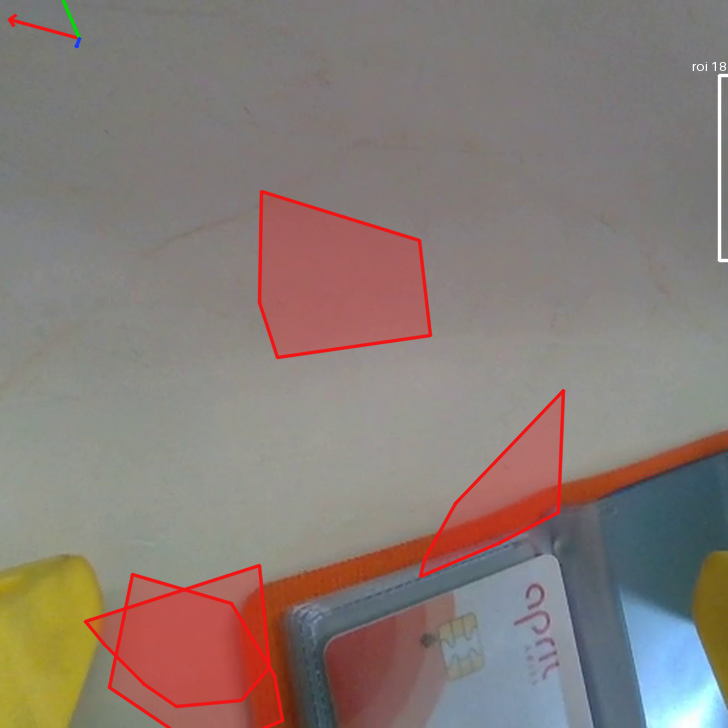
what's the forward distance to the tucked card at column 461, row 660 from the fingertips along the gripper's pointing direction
approximately 0.014 m
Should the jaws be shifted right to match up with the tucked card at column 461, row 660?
yes
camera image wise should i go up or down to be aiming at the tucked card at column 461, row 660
down
